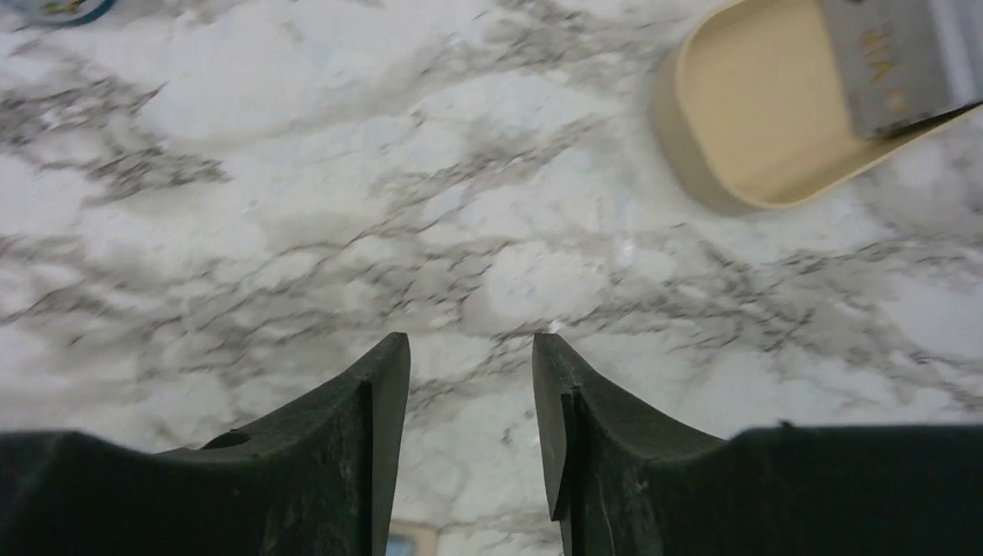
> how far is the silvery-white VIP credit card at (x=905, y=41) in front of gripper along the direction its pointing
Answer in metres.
0.16 metres
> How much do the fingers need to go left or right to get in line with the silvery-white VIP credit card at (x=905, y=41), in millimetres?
right: 210 millimetres
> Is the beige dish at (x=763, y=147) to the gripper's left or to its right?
right
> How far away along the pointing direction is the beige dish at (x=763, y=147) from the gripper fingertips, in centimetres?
15 centimetres
